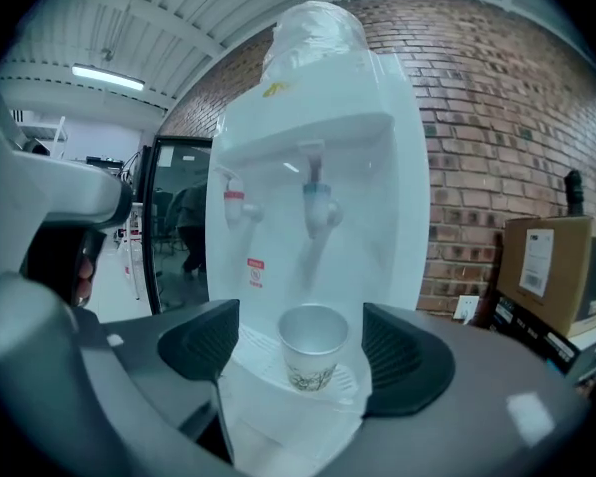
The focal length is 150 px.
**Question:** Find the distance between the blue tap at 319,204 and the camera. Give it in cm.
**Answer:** Depth: 11.8 cm.

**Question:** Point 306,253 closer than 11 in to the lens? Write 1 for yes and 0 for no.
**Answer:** 1

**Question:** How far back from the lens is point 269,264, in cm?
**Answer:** Estimated at 20.5 cm.

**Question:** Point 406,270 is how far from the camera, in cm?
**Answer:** Looks like 10.9 cm.

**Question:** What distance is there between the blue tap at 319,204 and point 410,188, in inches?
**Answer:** Roughly 3.0 in in a straight line.

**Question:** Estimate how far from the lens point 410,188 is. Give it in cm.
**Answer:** I'd estimate 9.9 cm.

